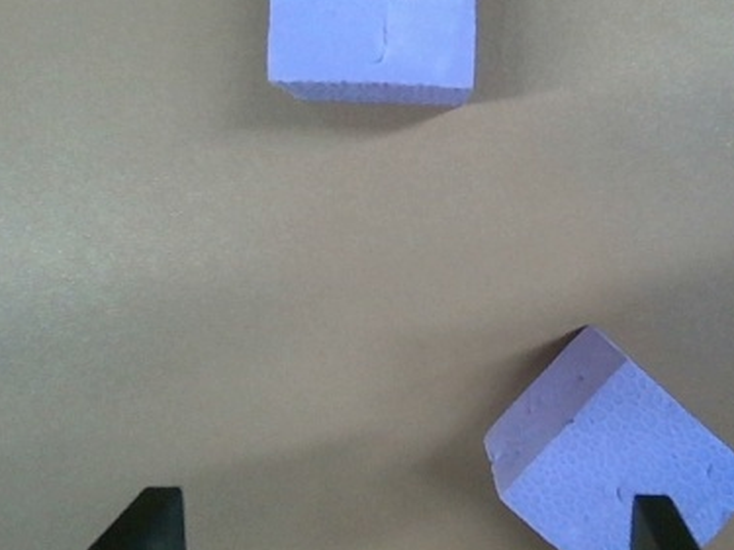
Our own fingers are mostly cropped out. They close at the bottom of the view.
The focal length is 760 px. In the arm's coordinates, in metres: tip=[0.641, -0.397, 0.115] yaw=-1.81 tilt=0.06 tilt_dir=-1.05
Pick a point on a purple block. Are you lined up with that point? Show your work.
Purple block: pixel (596, 437)
Where the gripper would land: (415, 396)
Error right in the picture ≈ 0.054 m
Error up in the picture ≈ 0.001 m
Picture right, in the arm's axes = (cos(yaw), sin(yaw)) = (cos(-1.81), sin(-1.81)) = (-0.237, -0.972)
Picture up, in the arm's axes = (-sin(yaw), cos(yaw)) = (0.972, -0.237)
Move = error right × picture right + error up × picture up = 0.054 × (-0.237, -0.972) + 0.001 × (0.972, -0.237) = (-0.012, -0.053) m
Goal = tip + move = (0.641, -0.397) + (-0.012, -0.053) = (0.629, -0.450) m
Distance to move = √((-0.012)² + (-0.053)²) = 0.054 m
Lined up (within 0.02 m)? 0.054 ≥ 0.02, so no
